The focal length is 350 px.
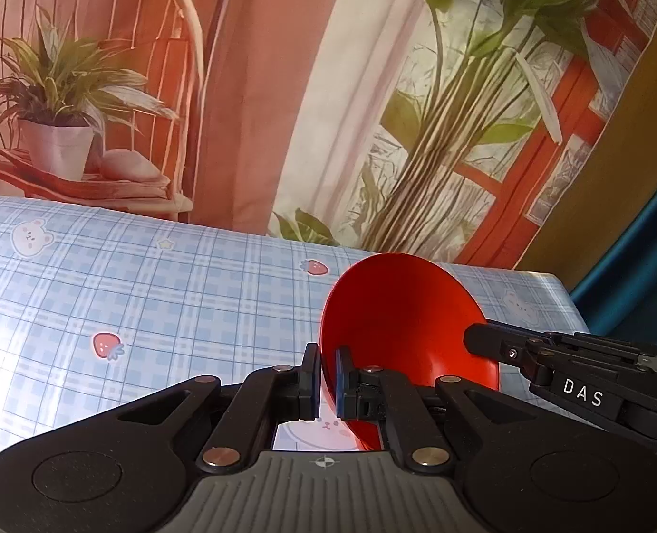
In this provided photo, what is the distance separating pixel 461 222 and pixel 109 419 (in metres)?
0.464

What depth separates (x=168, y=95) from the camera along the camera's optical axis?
0.327 metres

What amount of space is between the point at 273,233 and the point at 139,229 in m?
0.196

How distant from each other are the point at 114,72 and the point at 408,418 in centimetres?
41.5

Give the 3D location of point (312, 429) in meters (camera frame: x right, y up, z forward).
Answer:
(-0.011, -0.119, 0.242)

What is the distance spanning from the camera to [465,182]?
418 mm

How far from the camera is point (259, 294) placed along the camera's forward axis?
1.047 feet

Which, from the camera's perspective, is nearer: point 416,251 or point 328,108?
point 328,108

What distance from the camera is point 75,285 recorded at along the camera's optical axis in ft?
0.840

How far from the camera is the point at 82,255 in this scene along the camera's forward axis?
280 millimetres

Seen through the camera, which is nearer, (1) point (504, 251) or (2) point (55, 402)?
(2) point (55, 402)

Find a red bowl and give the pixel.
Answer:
(409,322)

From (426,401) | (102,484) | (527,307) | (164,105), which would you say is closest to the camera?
(102,484)

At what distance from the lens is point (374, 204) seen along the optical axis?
0.450 m

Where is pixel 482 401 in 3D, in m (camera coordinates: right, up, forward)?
(0.040, -0.035, 0.081)

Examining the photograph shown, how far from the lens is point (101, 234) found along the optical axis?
1.002ft

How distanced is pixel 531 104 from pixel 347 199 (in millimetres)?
260

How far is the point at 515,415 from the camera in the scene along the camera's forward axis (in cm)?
7.3

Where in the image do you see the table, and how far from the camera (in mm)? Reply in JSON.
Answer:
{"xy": [165, 288], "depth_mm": 288}
